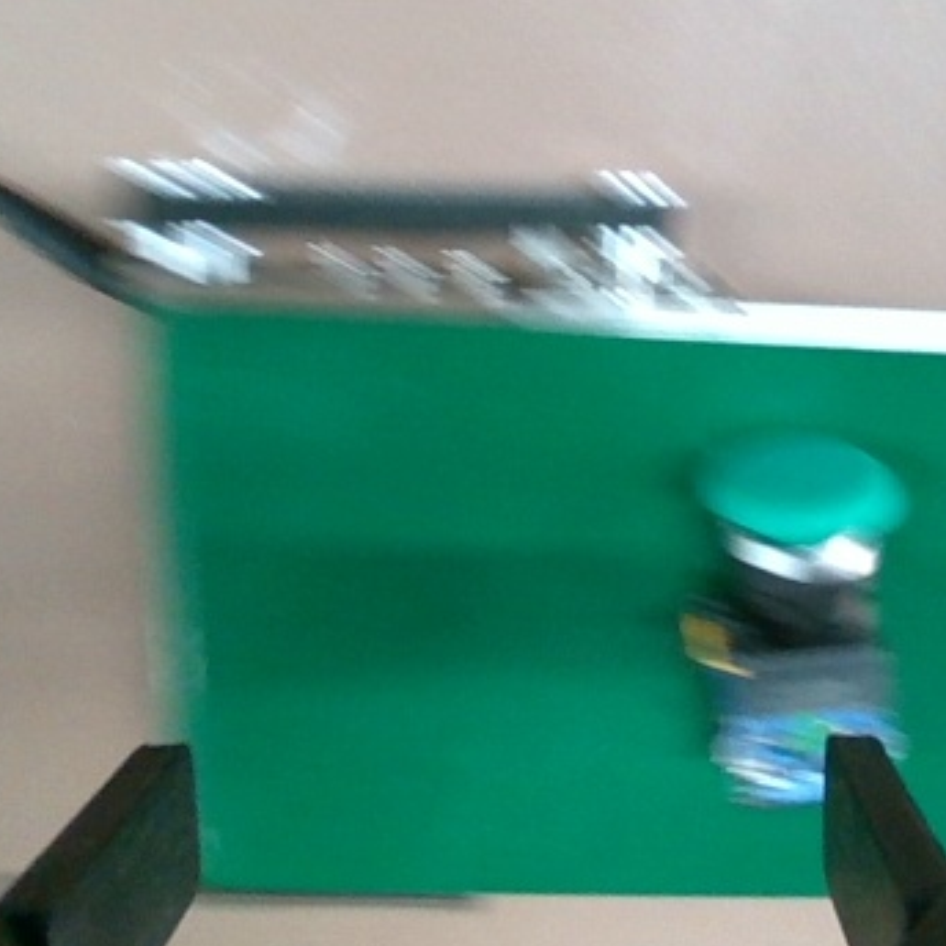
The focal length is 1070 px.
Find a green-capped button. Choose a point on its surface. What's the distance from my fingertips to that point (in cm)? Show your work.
Where the fingertips would meet: pixel (516, 764), depth ≈ 16.4 cm
Green-capped button: pixel (798, 488), depth ≈ 23.9 cm
Forward = object depth − fingertip depth = 23.9 − 16.4 = 7.5 cm
Right of the fingertips ≈ 5.9 cm
Down from the fingertips ≈ -3.4 cm
Straight-line distance = √(forward² + right² + down²) = √(7.5² + 5.9² + (-3.4)²) = 10.1 cm
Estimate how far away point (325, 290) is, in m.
0.24
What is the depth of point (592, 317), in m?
0.23
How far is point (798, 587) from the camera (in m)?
0.24
